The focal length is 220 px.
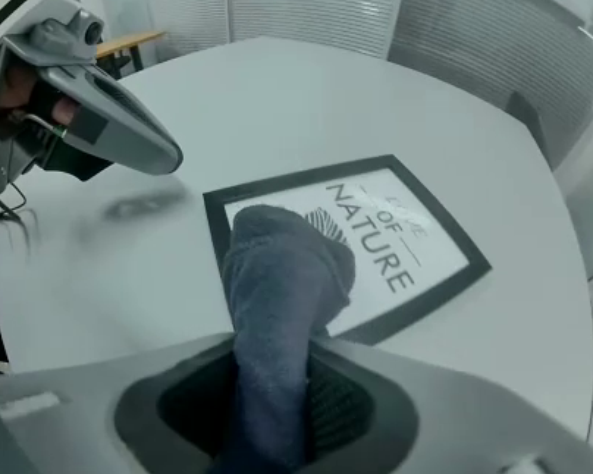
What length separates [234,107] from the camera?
292 millimetres

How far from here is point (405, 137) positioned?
0.290 metres

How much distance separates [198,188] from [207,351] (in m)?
0.153

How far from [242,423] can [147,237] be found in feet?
0.488

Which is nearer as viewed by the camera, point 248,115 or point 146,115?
point 146,115

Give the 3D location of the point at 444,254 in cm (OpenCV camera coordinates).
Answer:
(12.7, 1.6, 17.9)

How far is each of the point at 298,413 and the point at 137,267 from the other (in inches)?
5.60

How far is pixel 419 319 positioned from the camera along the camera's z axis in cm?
14.6

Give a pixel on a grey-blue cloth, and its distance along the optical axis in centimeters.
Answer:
(285, 279), 9.9 centimeters

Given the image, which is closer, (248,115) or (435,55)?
(248,115)

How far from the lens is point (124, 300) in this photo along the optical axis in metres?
0.124

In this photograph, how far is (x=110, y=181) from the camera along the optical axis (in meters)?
0.184

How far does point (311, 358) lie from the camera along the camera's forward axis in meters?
0.085

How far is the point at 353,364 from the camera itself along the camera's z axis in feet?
0.247

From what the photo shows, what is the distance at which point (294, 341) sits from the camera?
3.46 inches

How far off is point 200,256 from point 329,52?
2.433 feet

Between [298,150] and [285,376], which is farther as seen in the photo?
[298,150]

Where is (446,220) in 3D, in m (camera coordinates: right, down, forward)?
(0.147, -0.014, 0.202)
